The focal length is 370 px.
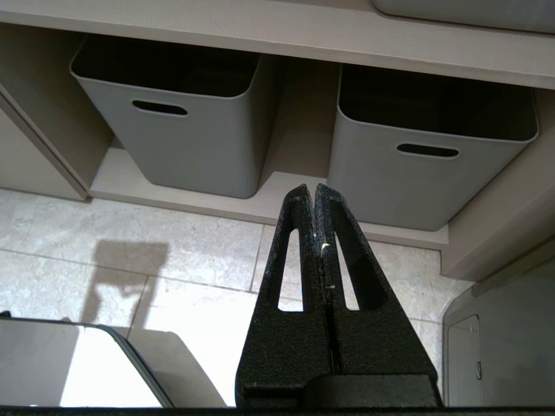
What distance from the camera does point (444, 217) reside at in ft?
2.153

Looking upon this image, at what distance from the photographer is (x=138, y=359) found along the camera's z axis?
43.8 cm

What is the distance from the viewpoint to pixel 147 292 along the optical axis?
28.42 inches

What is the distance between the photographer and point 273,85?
670mm

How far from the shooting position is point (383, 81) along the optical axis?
0.806m

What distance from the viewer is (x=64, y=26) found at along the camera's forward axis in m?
0.420

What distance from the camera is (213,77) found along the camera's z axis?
82.0cm

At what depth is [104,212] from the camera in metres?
0.797

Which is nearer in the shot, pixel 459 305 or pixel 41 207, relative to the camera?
pixel 459 305

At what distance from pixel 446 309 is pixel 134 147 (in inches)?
24.87

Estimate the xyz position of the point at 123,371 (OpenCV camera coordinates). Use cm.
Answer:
(-16.9, 18.1, 41.9)

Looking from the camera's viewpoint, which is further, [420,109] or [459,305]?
[420,109]

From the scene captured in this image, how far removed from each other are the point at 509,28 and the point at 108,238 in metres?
0.740

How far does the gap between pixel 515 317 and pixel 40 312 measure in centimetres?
77.6

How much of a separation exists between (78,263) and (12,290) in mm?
127

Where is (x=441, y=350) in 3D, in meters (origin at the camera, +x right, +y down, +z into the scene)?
(0.292, 0.252, 0.661)

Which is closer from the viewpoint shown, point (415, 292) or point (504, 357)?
point (504, 357)

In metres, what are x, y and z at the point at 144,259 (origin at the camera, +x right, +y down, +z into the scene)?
(-0.260, 0.101, 0.751)

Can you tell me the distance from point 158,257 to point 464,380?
57.3cm

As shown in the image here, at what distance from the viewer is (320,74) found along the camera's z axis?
90.6cm

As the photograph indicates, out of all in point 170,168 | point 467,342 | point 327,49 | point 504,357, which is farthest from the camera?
point 170,168

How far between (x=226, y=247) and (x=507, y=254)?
495mm

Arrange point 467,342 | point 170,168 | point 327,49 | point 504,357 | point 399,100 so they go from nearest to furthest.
point 327,49, point 504,357, point 467,342, point 170,168, point 399,100
